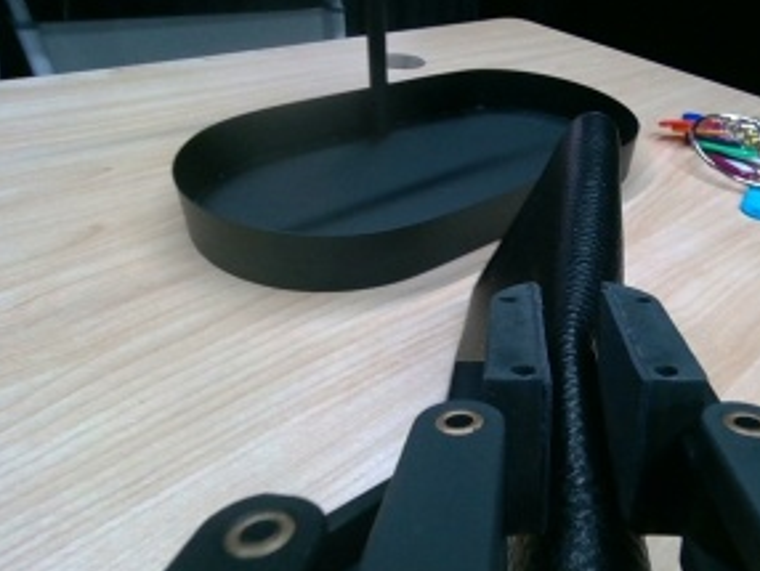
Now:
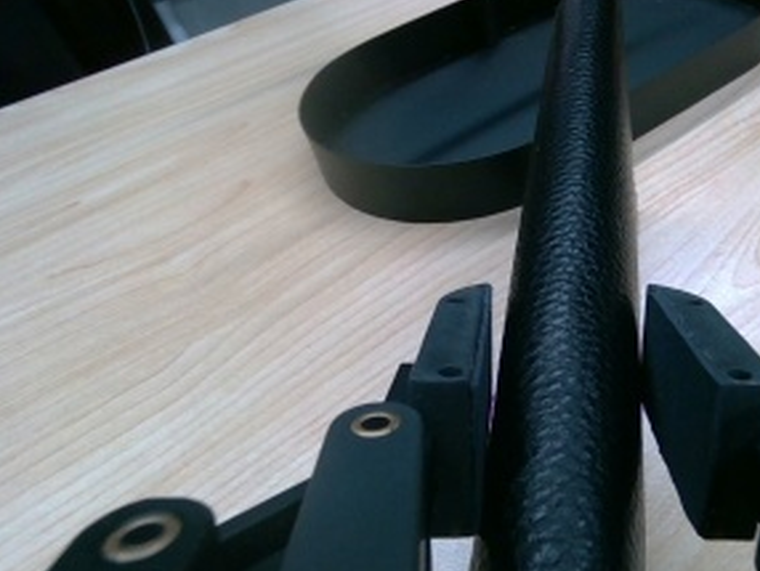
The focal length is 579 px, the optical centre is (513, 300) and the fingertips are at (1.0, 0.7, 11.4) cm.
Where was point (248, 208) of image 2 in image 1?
[95, 253]
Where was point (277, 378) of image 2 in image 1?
[98, 434]
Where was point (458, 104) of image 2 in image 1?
[342, 183]
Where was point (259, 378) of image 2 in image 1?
[74, 433]
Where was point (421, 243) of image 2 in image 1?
[283, 308]
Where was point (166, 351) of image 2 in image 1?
out of view
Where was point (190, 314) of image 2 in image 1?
out of view
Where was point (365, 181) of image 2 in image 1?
[234, 242]
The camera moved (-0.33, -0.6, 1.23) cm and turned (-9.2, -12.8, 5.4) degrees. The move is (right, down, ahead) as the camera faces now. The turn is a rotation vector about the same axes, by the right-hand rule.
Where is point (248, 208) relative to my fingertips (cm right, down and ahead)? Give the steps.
In image 1: (95, 253)
Lens distortion: small
With the camera's turn undone = (95, 253) rotated by (9.2, 12.8, -5.4) degrees = (255, 199)
Disparity in y = 199 - 208 = -9 px, too small to triangulate
Depth by eye: about 28.4 cm
Right of the camera = (x - centre x) * depth / focal length = (248 - 513) * 28.4 / 579 = -13.0 cm
Down from the camera = (y - centre y) * depth / focal length = (208 - 300) * 28.4 / 579 = -4.5 cm
Offset = (right, down, depth) - fingertips = (-13.0, -4.5, 28.4) - (1.0, 0.7, 11.4) = (-14.0, -5.2, 17.0) cm
Is that point where the fingertips would close? no
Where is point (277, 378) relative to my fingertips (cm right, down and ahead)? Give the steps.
In image 1: (98, 434)
Lens distortion: small, but the parallax is too slight for a reliable depth
Depth by eye: about 20.9 cm
Right of the camera = (x - centre x) * depth / focal length = (277 - 513) * 20.9 / 579 = -8.5 cm
Down from the camera = (y - centre y) * depth / focal length = (378 - 300) * 20.9 / 579 = 2.8 cm
Offset = (right, down, depth) - fingertips = (-8.5, 2.8, 20.9) - (1.0, 0.7, 11.4) = (-9.5, 2.1, 9.5) cm
Is that point where the fingertips would close? no
